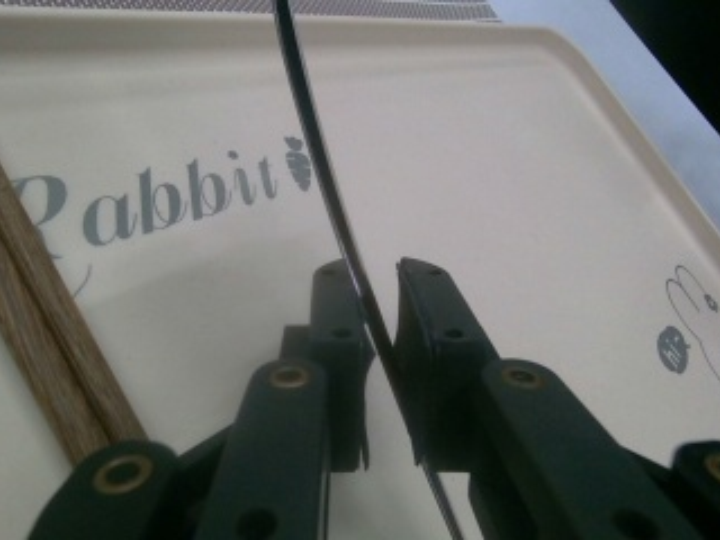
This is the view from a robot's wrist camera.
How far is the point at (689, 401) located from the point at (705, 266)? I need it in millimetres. 113 mm
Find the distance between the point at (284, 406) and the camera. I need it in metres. 0.06 m
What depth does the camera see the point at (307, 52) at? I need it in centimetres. 18 cm
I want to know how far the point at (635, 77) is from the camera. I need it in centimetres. 40 cm
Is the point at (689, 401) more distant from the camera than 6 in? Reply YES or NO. YES
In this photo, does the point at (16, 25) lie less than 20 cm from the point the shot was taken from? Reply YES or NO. YES
